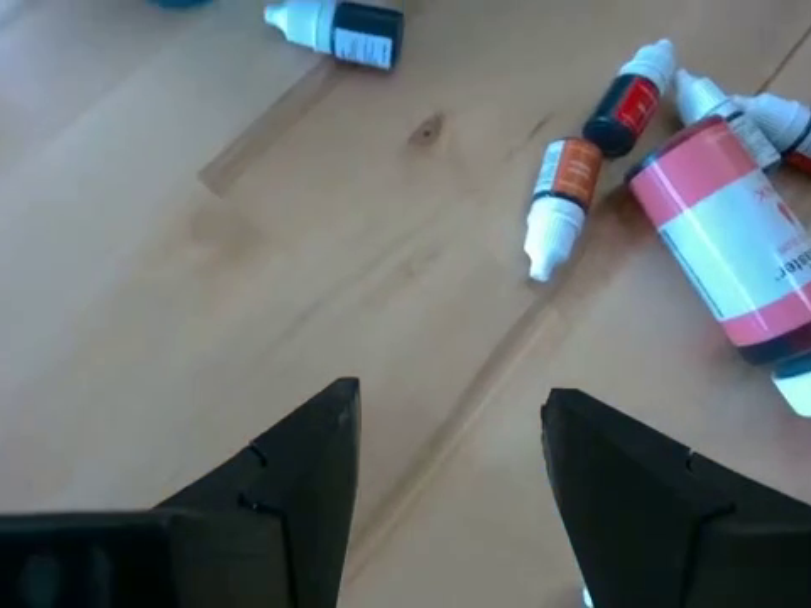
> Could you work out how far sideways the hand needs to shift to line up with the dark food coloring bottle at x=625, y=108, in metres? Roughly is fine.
0.06 metres to the right
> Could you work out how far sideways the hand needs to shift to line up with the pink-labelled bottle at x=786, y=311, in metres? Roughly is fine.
0.10 metres to the right
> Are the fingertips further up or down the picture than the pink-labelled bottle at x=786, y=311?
down
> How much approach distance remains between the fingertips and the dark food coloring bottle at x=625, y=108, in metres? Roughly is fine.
0.10 metres
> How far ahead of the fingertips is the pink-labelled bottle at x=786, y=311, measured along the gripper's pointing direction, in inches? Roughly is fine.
2 inches
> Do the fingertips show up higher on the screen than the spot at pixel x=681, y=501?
yes
